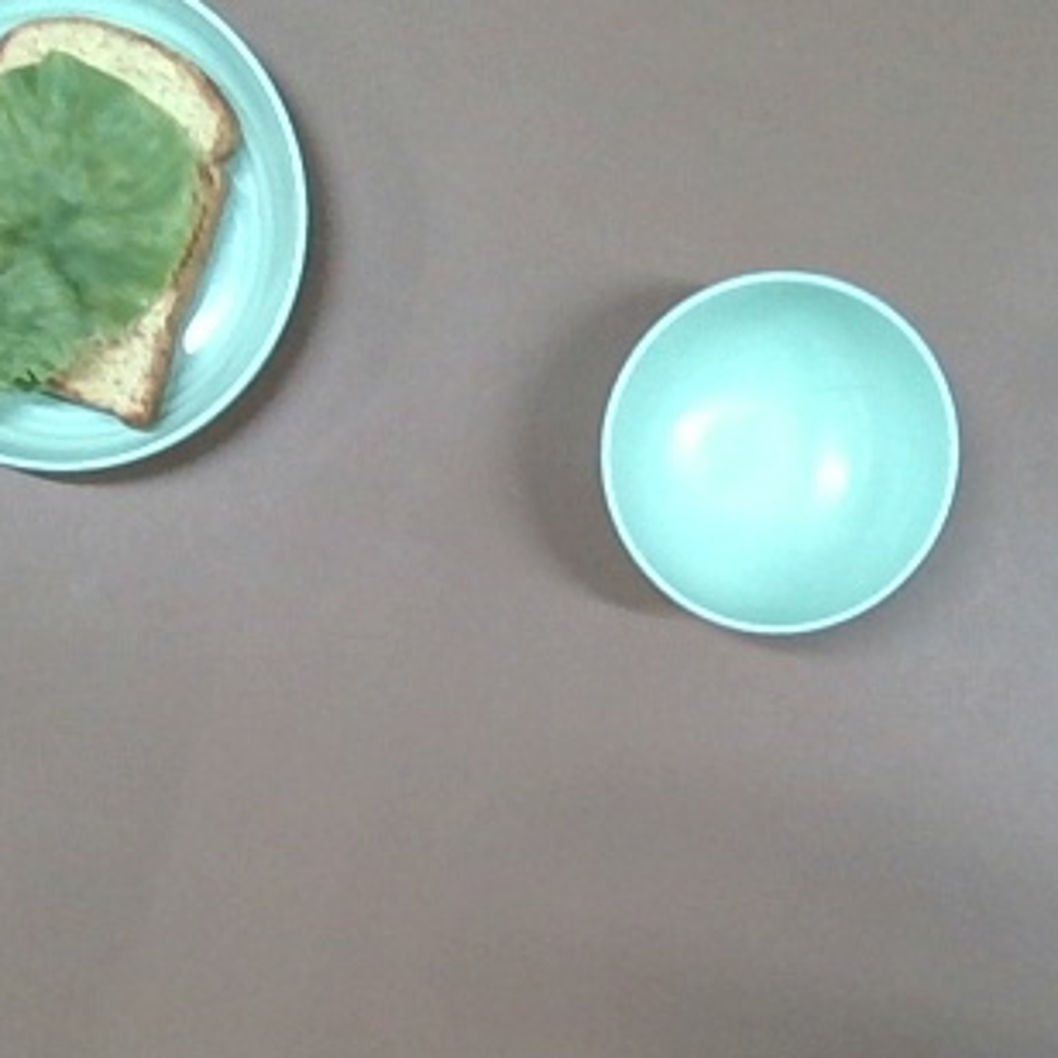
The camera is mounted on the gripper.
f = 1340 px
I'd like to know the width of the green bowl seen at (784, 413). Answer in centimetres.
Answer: 13.4 cm
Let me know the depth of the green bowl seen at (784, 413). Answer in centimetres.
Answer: 54.5 cm
